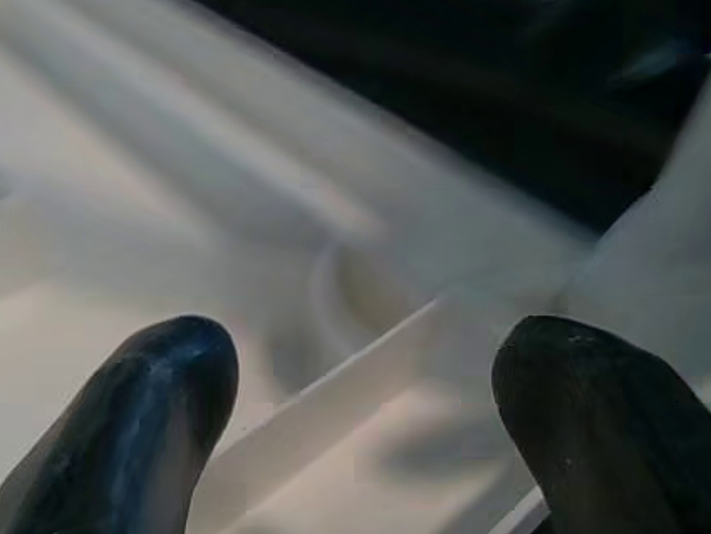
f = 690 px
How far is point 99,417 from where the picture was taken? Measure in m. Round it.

0.07 meters

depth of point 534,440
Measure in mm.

94 millimeters

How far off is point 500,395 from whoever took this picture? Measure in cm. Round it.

10 centimeters

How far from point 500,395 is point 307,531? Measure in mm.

57 millimeters

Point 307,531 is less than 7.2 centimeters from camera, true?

no

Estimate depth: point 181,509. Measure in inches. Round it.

3 inches

